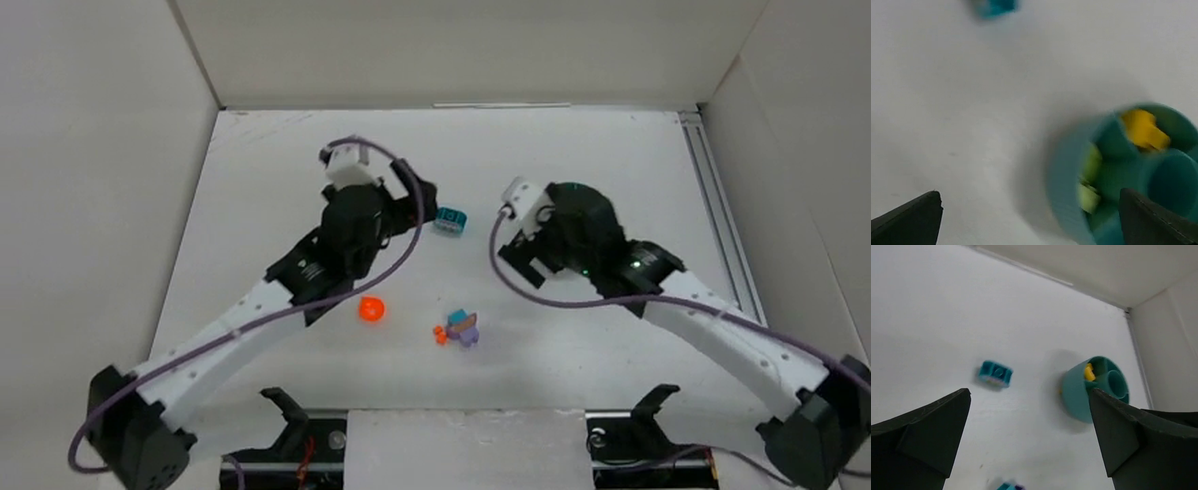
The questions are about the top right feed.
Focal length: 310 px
- gap fingertips the teal bowl @ column 1061, row 182 (mm): 130
- side shift to align with the yellow brick @ column 1143, row 129 (mm; positive means left): -97
- approach-axis distance from fingertips to the yellow brick @ column 1143, row 129 (mm): 115
